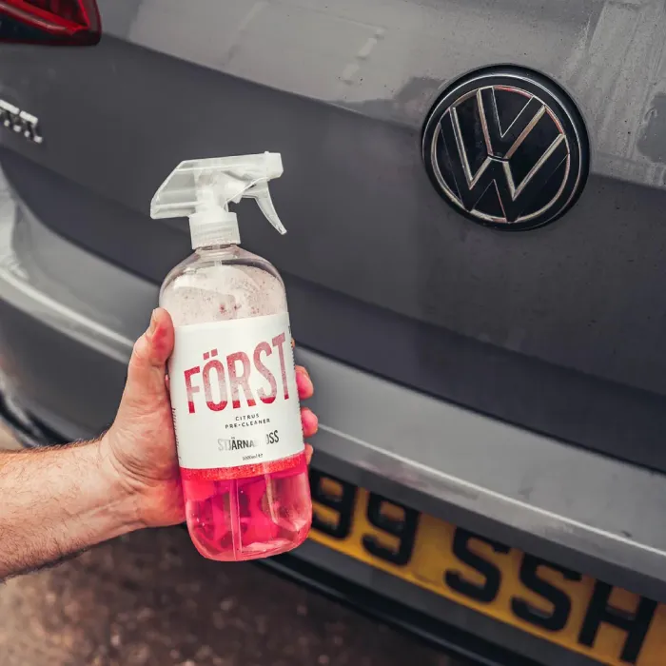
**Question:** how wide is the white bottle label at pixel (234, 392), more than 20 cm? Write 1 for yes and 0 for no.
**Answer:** 0

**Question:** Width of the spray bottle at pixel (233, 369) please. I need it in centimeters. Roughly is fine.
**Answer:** 8 cm

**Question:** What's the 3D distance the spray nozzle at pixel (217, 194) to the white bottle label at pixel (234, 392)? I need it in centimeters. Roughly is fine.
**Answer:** 14 cm

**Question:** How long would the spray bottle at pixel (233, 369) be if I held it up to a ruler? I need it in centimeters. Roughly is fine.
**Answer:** 28 cm

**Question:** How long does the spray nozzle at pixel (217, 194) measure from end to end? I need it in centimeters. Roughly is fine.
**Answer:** 9 cm

